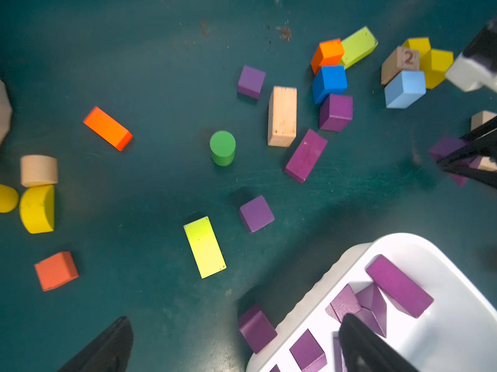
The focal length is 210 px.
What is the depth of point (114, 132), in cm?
25.0
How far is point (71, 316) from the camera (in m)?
0.231
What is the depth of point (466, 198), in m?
0.278
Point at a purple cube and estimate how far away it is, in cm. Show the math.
Pixel: (255, 329)
Edge pixels: (244, 337), (268, 319)
Size in pixels = √((268 - 244)² + (337 - 319)²) = 30 px
True size ≈ 3.0 cm
Depth = focal length × true size / size in pixels = 210 × 3.0 / 30 = 21.0 cm
